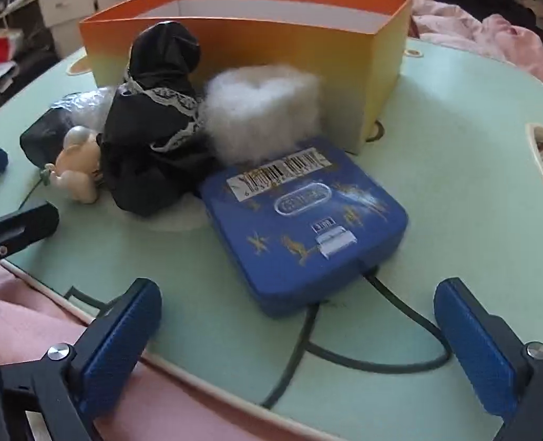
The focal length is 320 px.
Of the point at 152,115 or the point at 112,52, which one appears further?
the point at 112,52

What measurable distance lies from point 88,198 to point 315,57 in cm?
15.4

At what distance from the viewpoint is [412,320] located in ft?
0.379

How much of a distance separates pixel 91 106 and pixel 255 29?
12.2cm

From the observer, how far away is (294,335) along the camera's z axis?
4.65 inches

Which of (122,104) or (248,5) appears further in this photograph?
(248,5)

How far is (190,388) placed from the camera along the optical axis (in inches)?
4.20

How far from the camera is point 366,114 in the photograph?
171 millimetres

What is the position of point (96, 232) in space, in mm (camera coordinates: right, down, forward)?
(-99, 8, 164)

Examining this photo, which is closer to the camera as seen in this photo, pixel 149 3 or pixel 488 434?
pixel 488 434

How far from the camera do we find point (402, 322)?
11.6 centimetres

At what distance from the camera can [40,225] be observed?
15.1cm

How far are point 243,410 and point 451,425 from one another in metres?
0.074

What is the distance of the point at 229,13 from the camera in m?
0.294

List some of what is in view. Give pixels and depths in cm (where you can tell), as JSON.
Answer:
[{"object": "white fluffy tuft", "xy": [260, 111], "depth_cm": 14.2}, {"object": "barcode label", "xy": [278, 175]}]

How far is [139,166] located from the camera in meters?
0.153

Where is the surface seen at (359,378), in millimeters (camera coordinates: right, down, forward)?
(30, 57, 104)

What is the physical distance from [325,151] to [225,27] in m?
0.095
